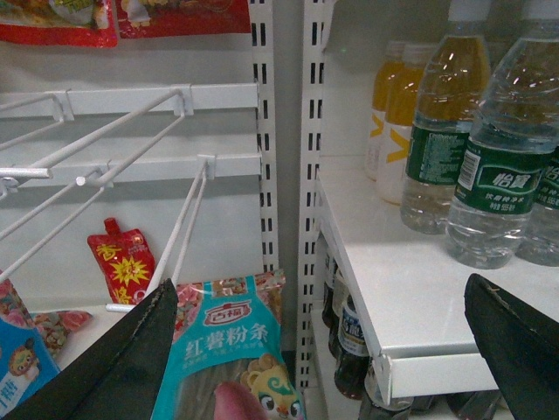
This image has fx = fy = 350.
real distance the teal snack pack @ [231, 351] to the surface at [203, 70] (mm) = 384
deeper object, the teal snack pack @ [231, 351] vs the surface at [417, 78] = teal snack pack @ [231, 351]
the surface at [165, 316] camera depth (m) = 0.09
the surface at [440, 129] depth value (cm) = 33
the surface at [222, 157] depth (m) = 0.50
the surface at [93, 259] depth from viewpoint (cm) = 59
